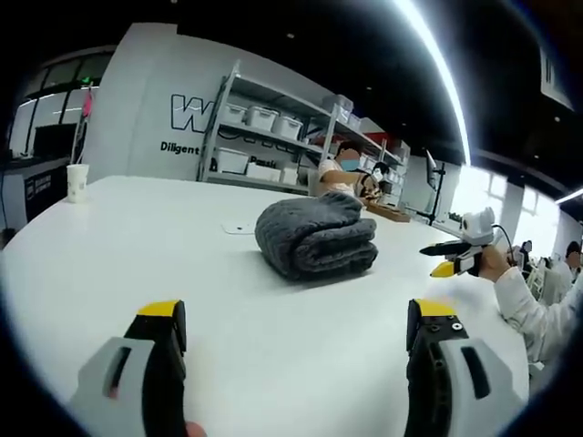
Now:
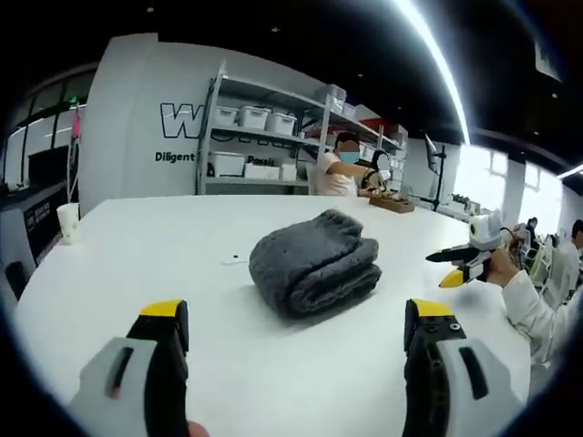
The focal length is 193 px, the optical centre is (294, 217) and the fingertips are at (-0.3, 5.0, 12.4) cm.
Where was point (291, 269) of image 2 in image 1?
[298, 226]
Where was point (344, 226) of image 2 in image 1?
[345, 202]
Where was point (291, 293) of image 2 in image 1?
[296, 247]
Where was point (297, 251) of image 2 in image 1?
[303, 215]
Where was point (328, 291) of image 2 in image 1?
[329, 255]
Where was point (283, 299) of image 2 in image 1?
[288, 253]
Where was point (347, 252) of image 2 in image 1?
[348, 223]
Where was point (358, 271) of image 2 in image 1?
[357, 243]
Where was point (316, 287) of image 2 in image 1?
[320, 246]
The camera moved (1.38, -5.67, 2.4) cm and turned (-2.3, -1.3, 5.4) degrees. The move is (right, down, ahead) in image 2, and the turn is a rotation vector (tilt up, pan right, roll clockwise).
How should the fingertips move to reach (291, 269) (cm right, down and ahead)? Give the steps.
Same point in image 1: (298, 226)
Lens distortion: small
Corrected for the turn = (298, 226) rotated by (2.3, 1.3, -5.4) degrees = (303, 218)
Shift in y = 218 - 269 = -51 px
Pixels from centre = 218 - 217 = 1 px
Depth = (focal length * move down - pixels from centre * move ahead) / shift = (193 * (-5.67) - 1 * 2.4) / (-51) = (-1094.31 - 2.4) / (-51) = -1096.71 / (-51) = 21.5 cm
Right of the camera = (x - centre x) * depth / focal length = (291 - 294) * 21.5 / 193 = -0.3 cm
Down from the camera = (y - centre y) * depth / focal length = (269 - 217) * 21.5 / 193 = 5.8 cm
From the fingertips = (right, down, depth) - fingertips = (-0.3, 5.8, 21.5) - (-0.3, 5.0, 12.4) = (0.0, 0.8, 9.1) cm
Between the fingers? no
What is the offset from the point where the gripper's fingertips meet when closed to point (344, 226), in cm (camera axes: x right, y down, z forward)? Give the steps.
Same point in image 1: (345, 202)
Lens distortion: small
Corrected for the turn = (345, 202) rotated by (2.3, 1.3, -5.4) degrees = (348, 189)
Shift in y = 189 - 226 = -37 px
Pixels from centre = 189 - 217 = -28 px
Depth = (focal length * move down - pixels from centre * move ahead) / shift = (193 * (-5.67) - (-28) * 2.4) / (-37) = (-1094.31 - (-67.2)) / (-37) = -1027.11 / (-37) = 27.8 cm
Right of the camera = (x - centre x) * depth / focal length = (344 - 294) * 27.8 / 193 = 7.2 cm
Down from the camera = (y - centre y) * depth / focal length = (226 - 217) * 27.8 / 193 = 1.3 cm
From the fingertips = (right, down, depth) - fingertips = (7.2, 1.3, 27.8) - (-0.3, 5.0, 12.4) = (7.5, -3.7, 15.4) cm
Between the fingers? no
